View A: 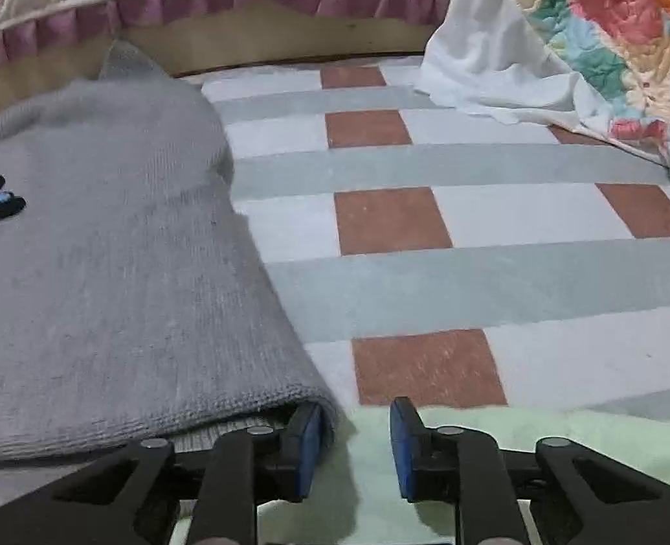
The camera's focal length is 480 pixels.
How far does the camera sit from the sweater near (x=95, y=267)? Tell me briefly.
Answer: Roughly 0.276 metres.
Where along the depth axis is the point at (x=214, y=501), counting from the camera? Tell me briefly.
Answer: It's about 0.067 metres away.
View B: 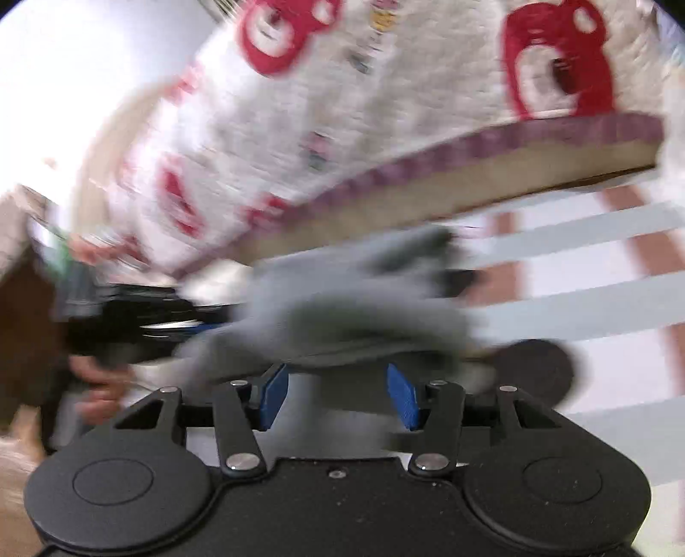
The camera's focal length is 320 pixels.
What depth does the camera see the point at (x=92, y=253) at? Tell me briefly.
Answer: 0.878 metres, roughly.
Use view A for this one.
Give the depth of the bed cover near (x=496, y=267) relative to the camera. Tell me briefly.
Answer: Roughly 0.273 metres from the viewpoint.
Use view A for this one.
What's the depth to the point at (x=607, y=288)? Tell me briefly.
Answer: I'd estimate 0.257 metres.
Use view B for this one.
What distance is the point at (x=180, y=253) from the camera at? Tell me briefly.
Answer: Somewhere near 0.960 metres.
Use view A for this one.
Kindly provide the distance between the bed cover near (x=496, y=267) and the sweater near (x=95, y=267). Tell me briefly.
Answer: About 0.245 metres.
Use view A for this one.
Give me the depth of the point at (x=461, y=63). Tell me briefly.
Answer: Roughly 0.491 metres from the viewpoint.
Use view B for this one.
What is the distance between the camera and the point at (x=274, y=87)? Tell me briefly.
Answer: Roughly 0.480 metres from the viewpoint.
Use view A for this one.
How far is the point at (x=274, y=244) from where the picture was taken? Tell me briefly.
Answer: I'd estimate 0.299 metres.
